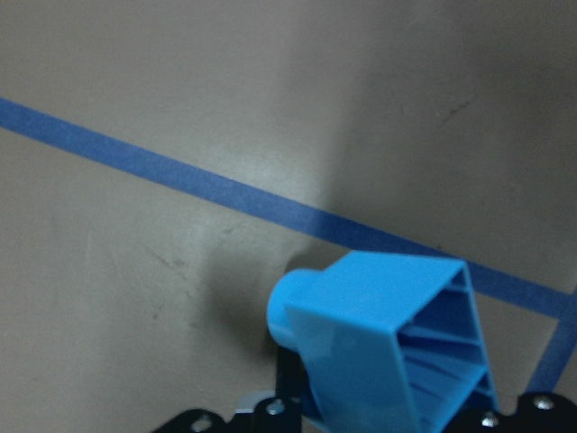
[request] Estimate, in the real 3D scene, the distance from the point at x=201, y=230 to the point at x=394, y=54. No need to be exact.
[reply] My estimate is 9 centimetres.
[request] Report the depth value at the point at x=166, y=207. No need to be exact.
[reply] 15 centimetres or so.
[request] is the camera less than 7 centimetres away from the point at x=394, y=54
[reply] no
